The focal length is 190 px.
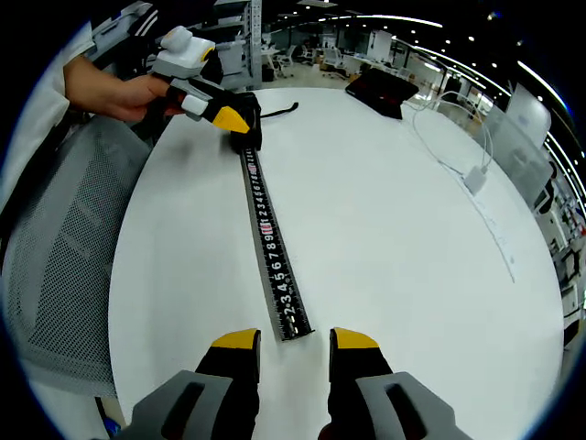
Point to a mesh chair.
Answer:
[65,229]

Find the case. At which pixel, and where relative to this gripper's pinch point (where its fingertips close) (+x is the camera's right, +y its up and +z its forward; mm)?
(252, 121), offset (-65, 217, 105)

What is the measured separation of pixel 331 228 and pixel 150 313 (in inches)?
8.22

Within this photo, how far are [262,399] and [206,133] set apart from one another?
16.23 inches

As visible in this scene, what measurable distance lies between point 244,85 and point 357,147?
0.927 metres

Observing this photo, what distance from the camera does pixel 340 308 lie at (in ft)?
0.521

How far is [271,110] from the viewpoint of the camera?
36.9 centimetres

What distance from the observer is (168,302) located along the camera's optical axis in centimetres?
14.8

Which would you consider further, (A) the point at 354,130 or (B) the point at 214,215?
(A) the point at 354,130

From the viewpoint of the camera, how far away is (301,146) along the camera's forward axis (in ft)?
0.937

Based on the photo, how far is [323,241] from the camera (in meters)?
0.194

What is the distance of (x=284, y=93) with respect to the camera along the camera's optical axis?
1.477 ft

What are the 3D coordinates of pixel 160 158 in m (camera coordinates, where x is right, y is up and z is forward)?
(-0.247, 0.138, 0.271)

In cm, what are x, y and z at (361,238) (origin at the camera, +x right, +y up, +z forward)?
(6.9, -0.5, 19.9)

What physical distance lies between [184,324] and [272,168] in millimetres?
214

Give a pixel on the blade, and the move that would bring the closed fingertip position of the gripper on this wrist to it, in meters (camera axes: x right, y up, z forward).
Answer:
(273,248), offset (-0.025, 0.048, 0.048)

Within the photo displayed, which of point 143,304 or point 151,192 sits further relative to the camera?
point 151,192

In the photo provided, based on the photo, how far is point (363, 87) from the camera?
0.458 meters

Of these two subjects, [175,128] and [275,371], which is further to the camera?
[175,128]

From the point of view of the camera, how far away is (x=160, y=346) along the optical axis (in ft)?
0.404
